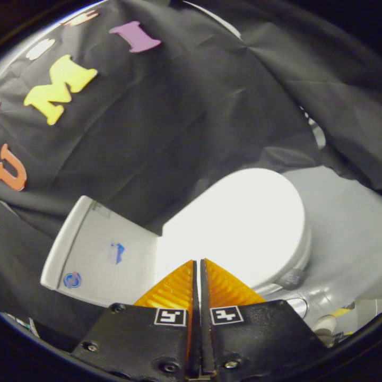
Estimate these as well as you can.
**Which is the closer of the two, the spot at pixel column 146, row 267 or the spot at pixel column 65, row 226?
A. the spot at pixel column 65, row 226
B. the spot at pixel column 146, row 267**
A. the spot at pixel column 65, row 226

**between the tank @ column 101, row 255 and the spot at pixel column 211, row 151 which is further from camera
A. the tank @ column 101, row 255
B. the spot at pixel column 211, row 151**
B. the spot at pixel column 211, row 151

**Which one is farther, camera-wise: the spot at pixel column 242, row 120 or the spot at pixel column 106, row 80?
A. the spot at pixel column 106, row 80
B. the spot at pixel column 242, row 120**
B. the spot at pixel column 242, row 120

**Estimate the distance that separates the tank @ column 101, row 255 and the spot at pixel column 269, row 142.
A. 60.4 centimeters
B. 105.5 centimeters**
B. 105.5 centimeters

